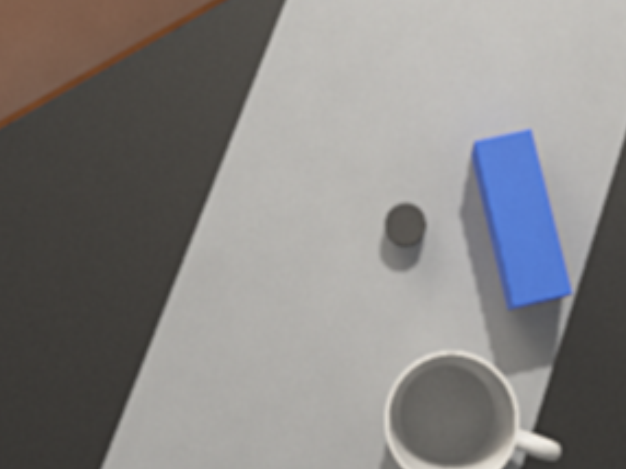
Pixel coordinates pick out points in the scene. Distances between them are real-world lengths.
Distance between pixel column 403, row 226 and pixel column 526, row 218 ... 8 cm
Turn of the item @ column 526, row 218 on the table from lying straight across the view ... 78 degrees
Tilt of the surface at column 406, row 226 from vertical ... 90 degrees
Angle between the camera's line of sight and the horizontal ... 82 degrees
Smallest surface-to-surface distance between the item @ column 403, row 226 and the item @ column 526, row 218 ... 4 cm
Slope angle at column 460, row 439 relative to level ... 0 degrees
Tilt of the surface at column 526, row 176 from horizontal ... 0 degrees
